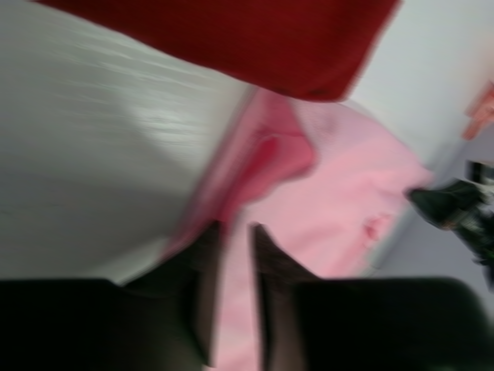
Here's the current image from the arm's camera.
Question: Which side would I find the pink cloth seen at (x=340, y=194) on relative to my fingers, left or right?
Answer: right

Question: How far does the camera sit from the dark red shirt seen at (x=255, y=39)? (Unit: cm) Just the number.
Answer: 7.7

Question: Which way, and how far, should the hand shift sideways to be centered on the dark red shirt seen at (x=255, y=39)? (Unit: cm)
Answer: right by 0.8

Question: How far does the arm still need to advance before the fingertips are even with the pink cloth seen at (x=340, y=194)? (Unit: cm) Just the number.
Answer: 8.1

